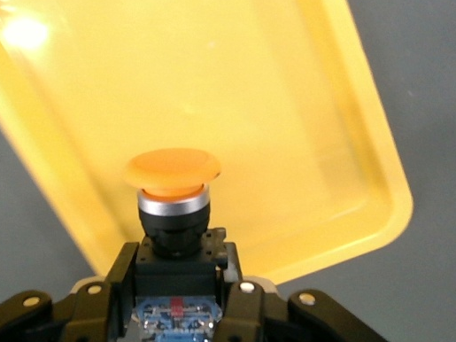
Measured from the camera, the yellow button near column 169, row 174 is 0.136 m away.
Measured from the camera, the yellow tray is 0.270 m away.
The real-world width of the yellow button near column 169, row 174 is close to 0.039 m.
